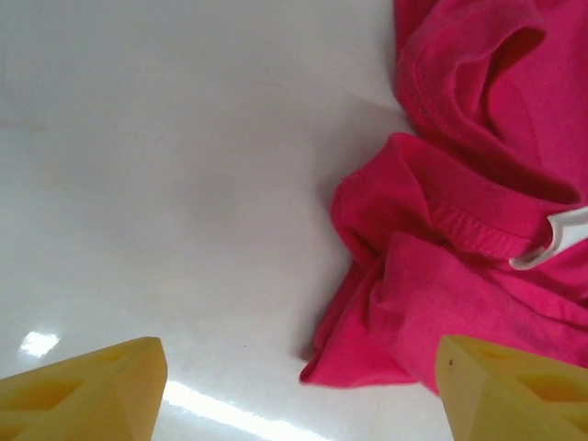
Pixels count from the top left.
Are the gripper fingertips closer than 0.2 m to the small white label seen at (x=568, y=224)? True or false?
true
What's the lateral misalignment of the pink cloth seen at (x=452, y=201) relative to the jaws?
6.3 cm right
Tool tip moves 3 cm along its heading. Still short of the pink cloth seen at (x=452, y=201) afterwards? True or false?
true
